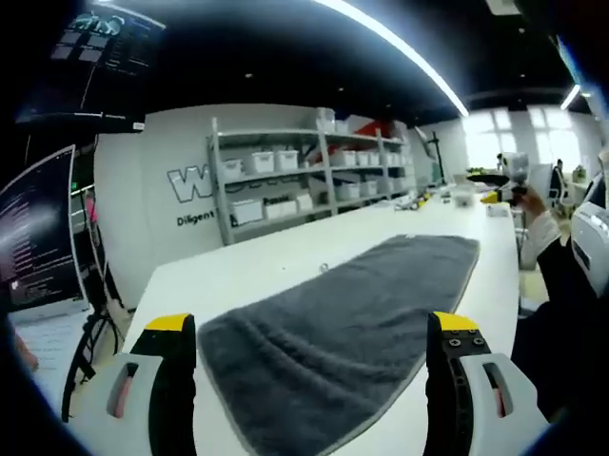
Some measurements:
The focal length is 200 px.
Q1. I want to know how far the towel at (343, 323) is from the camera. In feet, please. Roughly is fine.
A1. The range from the camera to the towel at (343, 323) is 1 foot.

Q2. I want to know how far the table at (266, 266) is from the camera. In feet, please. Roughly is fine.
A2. The range from the camera to the table at (266, 266) is 2 feet.

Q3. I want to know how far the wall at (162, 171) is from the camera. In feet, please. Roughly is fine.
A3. The range from the camera to the wall at (162, 171) is 7 feet.

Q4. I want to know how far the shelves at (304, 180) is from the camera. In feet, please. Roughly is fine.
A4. The range from the camera to the shelves at (304, 180) is 11 feet.

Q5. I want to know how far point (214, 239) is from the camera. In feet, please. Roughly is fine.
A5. The range from the camera to point (214, 239) is 8 feet.

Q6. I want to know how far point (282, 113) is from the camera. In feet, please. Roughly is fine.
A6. The range from the camera to point (282, 113) is 10 feet.

